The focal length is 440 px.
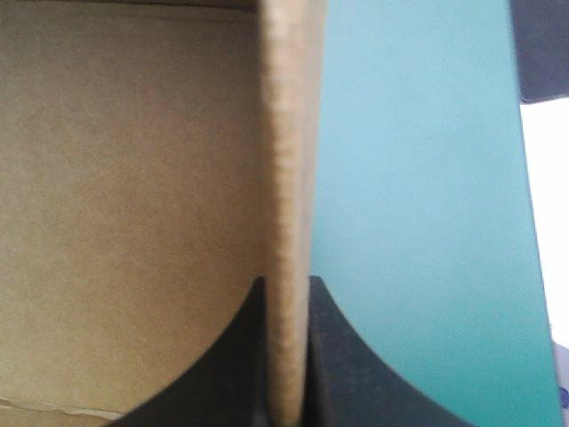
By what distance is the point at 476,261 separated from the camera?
28.9cm

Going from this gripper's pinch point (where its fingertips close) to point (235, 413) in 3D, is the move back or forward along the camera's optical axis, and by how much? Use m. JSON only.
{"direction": "back", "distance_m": 0.061}

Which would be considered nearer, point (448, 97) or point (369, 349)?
point (369, 349)

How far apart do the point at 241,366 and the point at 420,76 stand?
0.844 ft

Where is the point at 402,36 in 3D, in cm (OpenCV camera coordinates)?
(7.8, -10.3, 29.0)

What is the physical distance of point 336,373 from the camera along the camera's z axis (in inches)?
2.95

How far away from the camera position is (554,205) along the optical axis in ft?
0.988

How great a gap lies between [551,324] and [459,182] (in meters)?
0.111

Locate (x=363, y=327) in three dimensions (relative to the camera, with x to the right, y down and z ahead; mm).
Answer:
(51, 86, 282)

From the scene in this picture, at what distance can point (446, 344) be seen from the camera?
0.937 feet

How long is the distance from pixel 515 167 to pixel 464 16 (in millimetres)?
106

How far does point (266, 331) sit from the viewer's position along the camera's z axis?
0.090 metres

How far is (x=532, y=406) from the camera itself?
0.949 feet

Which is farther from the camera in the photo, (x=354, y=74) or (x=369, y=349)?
(x=354, y=74)

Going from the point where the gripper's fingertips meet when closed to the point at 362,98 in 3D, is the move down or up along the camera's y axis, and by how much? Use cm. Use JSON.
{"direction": "up", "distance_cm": 9.4}

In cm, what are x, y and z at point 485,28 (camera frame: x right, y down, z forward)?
(13.4, -11.0, 29.5)

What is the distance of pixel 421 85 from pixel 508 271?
135 mm

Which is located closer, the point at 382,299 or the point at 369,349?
the point at 369,349

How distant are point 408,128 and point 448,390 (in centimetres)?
17.1

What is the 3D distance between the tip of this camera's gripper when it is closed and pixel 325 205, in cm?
16.4

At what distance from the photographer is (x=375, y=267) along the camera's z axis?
284 mm

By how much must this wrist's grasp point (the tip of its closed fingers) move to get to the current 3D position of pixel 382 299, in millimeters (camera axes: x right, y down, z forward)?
(62, 36, 161)

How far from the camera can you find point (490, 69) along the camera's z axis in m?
0.294

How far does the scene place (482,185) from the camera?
0.955 feet
